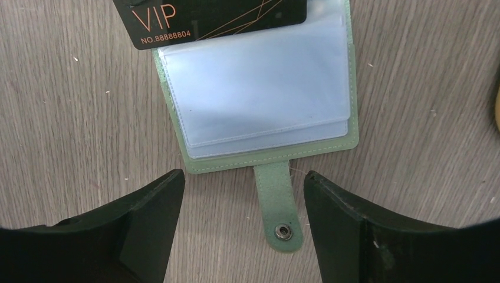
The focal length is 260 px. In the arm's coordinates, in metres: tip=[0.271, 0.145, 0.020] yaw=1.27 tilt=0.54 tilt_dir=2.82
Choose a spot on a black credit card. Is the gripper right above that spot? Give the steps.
Black credit card: pixel (164, 23)
Going straight down, the gripper lands at: (241, 170)
Gap right in the image ~ -0.036 m
Gap up in the image ~ 0.081 m
Image right, in the arm's axes = (cos(yaw), sin(yaw)) = (cos(1.27), sin(1.27)) = (0.296, 0.955)
Image up, in the arm's axes = (-sin(yaw), cos(yaw)) = (-0.955, 0.296)
Move = gap right * image right + gap up * image up = -0.036 * (0.296, 0.955) + 0.081 * (-0.955, 0.296) = (-0.088, -0.010) m
New position = tip + move = (0.271, 0.145) + (-0.088, -0.010) = (0.183, 0.135) m
Length of the move = sqrt((-0.088)**2 + (-0.010)**2) = 0.089 m
Lined up (within 0.02 m)? 0.089 >= 0.02, so no
